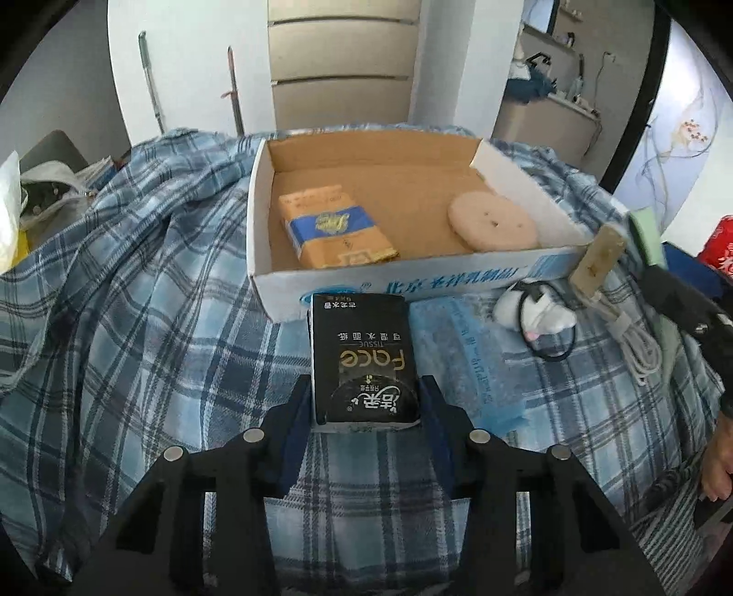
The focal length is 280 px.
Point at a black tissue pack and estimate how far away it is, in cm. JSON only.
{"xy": [364, 358], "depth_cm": 12.0}
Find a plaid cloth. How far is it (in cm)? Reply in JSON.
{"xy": [138, 321], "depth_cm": 14.9}
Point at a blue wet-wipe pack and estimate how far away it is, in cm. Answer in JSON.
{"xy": [463, 353], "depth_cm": 12.1}
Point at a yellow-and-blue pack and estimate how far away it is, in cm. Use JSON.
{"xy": [335, 232], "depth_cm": 17.1}
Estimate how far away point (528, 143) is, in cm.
113.7
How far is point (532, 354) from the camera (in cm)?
15.4
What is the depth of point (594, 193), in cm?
23.7
